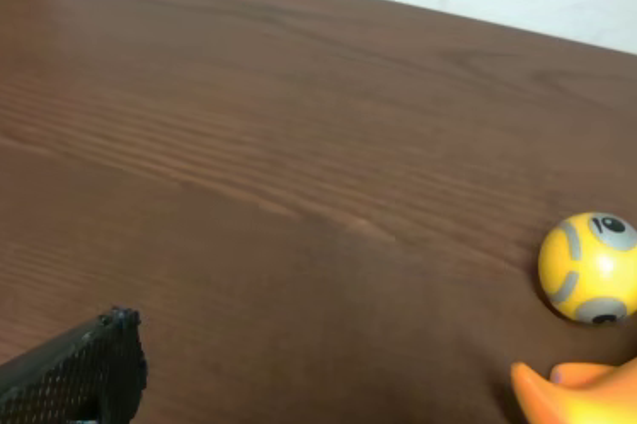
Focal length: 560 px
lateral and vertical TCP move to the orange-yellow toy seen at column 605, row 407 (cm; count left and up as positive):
(-7.7, -10.4)
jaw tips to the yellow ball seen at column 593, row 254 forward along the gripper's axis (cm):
15.1
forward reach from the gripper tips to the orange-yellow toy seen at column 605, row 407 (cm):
6.9
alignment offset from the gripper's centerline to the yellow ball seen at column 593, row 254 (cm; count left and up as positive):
(-9.7, -9.7)
